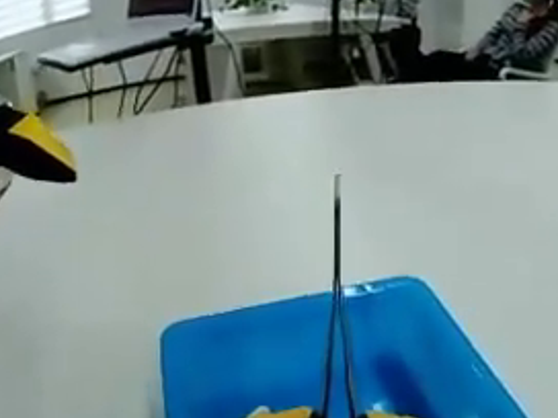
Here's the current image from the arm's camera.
depth reading for the container @ (466, 394): 0.150 m.
the surface at (487, 37) vs the surface at (468, 316) nearer camera: The surface at (468, 316).
the surface at (259, 339) depth value: 0.187 m.
Euclidean distance the surface at (128, 205) to the container @ (466, 394): 0.338 m.
farthest of the surface at (128, 205) and the surface at (85, 294): The surface at (128, 205).
distance from camera to the surface at (452, 210): 0.345 m.
the surface at (138, 265) depth: 0.312 m.
